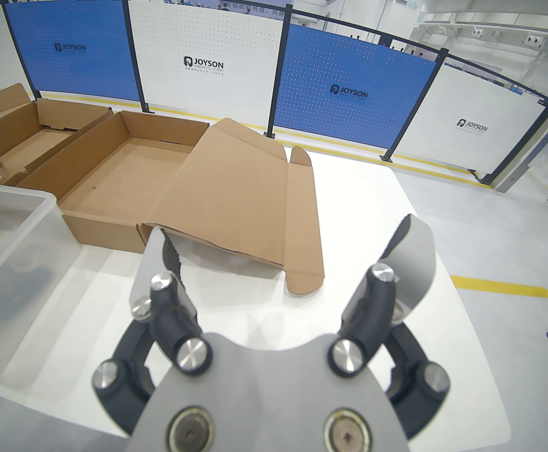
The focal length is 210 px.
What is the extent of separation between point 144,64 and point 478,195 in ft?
12.465

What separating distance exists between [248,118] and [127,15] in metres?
1.460

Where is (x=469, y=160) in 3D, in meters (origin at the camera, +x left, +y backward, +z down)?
(-2.321, -2.335, -0.659)

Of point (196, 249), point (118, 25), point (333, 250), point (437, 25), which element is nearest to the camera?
point (196, 249)

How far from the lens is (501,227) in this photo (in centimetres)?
175.4

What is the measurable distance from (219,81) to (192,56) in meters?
0.329

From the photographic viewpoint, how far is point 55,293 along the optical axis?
23.6cm

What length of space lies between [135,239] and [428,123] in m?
2.804

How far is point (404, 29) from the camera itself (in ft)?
7.125

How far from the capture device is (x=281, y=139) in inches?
92.25

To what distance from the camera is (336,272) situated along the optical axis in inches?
12.80

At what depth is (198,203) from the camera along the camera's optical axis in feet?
1.003

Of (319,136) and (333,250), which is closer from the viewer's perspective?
(333,250)

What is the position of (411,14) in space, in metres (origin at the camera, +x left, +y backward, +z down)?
(-1.532, -2.096, -2.253)

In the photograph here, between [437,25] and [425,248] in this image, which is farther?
[437,25]

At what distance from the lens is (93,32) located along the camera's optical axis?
1.801 m

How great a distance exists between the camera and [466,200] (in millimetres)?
1977

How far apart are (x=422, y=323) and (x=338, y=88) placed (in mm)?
2299

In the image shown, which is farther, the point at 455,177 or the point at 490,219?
the point at 455,177

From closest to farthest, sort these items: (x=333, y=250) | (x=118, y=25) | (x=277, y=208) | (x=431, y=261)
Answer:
(x=431, y=261) < (x=333, y=250) < (x=277, y=208) < (x=118, y=25)

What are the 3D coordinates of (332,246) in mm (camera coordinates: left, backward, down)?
(-103, -360, 54)

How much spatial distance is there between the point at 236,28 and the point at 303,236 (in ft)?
7.462

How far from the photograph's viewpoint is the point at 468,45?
2129 mm
